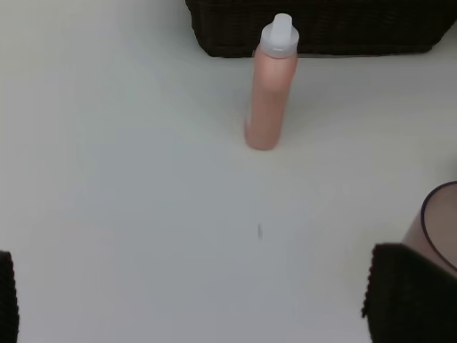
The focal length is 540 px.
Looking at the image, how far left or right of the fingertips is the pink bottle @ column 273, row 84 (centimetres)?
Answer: 7.1 centimetres right, roughly.
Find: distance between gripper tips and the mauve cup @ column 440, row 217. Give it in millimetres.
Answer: Looks like 254 millimetres.
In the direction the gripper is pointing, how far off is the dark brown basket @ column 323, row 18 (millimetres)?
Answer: Roughly 393 millimetres ahead of the tips.
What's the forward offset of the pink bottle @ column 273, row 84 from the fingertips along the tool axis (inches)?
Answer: About 11.2 inches, forward only.
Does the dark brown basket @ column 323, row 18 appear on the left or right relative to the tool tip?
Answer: Going by the photo, right.
